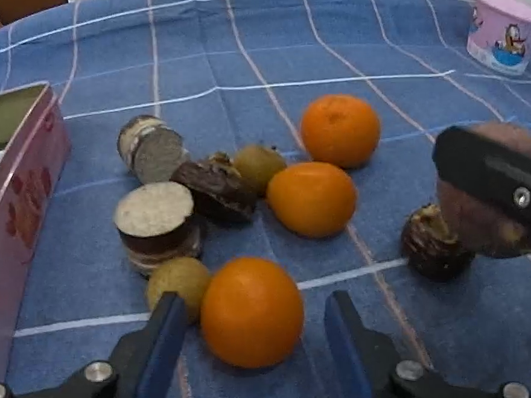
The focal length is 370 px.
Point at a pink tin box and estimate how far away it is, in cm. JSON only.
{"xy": [507, 30], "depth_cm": 31.6}
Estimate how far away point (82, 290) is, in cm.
14.9
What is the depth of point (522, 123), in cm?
25.6
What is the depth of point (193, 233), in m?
0.151
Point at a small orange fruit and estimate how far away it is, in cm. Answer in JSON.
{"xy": [340, 128], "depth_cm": 19.0}
